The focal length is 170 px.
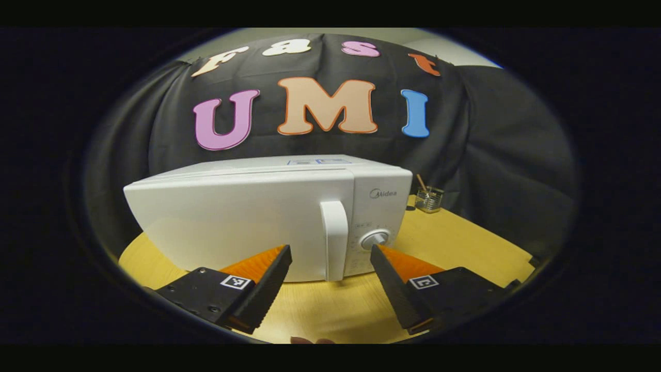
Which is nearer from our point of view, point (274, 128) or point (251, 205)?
point (251, 205)

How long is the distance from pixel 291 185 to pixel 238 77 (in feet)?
2.090

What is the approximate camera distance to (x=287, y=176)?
0.509 feet

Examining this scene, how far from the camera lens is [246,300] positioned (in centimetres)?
5.5

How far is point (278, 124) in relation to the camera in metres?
0.524

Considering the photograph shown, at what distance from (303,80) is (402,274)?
0.665m

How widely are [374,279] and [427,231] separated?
0.916 feet

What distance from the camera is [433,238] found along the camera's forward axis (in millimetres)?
374

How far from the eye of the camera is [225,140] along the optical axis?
1.638 feet

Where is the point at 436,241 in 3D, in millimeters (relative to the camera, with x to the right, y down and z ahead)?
(286, 158, 360)

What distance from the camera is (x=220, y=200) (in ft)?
0.480

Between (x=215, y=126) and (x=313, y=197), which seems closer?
(x=313, y=197)

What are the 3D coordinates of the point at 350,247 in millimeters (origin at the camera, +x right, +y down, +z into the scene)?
(26, 87, 204)

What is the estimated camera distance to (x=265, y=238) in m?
0.174

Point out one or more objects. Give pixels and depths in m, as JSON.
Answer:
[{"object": "shut microwave", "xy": [232, 217], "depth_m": 0.156}]

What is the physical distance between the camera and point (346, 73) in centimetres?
49.0

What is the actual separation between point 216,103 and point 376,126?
2.085 ft

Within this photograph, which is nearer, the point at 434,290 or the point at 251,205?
the point at 434,290
